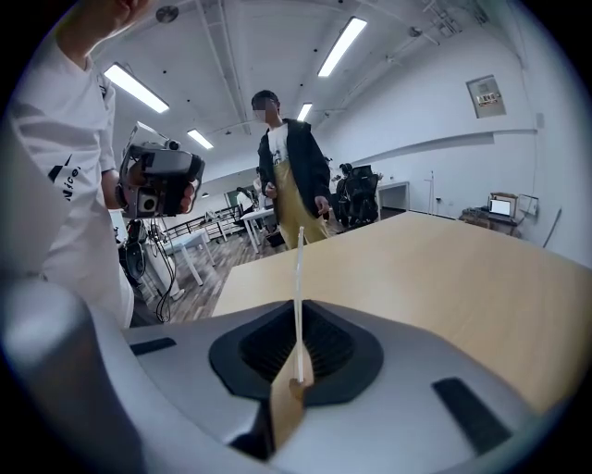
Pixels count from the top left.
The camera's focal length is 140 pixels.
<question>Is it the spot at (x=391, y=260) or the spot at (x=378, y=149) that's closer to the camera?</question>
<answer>the spot at (x=391, y=260)</answer>
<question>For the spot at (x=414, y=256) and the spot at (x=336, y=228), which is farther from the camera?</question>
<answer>the spot at (x=336, y=228)</answer>
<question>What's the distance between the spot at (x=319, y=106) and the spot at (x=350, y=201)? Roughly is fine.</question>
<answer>about 3.3 metres</answer>
